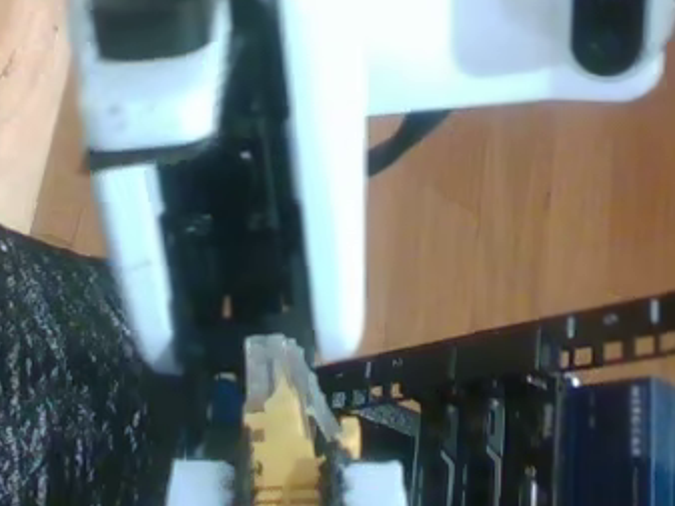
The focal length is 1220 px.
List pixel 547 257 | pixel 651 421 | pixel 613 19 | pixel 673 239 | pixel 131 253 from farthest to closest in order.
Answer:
1. pixel 673 239
2. pixel 547 257
3. pixel 651 421
4. pixel 613 19
5. pixel 131 253

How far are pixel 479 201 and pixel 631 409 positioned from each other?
5.010 feet

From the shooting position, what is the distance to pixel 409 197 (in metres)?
1.925

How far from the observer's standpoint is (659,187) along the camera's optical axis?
245.4cm

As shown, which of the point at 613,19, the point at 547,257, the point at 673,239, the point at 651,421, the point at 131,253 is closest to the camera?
the point at 131,253

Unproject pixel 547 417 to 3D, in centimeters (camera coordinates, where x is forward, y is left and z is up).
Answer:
(55.4, -9.4, -7.4)

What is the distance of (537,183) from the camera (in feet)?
7.125

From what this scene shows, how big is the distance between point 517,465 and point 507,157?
1607 millimetres

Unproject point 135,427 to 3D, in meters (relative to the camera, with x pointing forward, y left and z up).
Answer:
(0.591, 0.098, -0.085)

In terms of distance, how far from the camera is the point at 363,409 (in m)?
0.681

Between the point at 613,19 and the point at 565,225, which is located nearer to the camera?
the point at 613,19

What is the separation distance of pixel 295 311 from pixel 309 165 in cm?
3.1

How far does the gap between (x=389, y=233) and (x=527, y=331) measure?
4.289 ft

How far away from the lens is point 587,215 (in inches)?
89.07

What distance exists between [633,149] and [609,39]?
2220mm

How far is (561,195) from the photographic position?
7.264 feet

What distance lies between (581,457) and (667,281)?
6.382 ft

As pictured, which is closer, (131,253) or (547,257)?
(131,253)

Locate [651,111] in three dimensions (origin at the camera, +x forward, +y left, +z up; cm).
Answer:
(249.6, -63.6, 28.8)

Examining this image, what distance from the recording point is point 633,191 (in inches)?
93.87

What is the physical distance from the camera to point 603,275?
7.400ft

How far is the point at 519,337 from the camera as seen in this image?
570 mm

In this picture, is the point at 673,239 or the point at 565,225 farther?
the point at 673,239
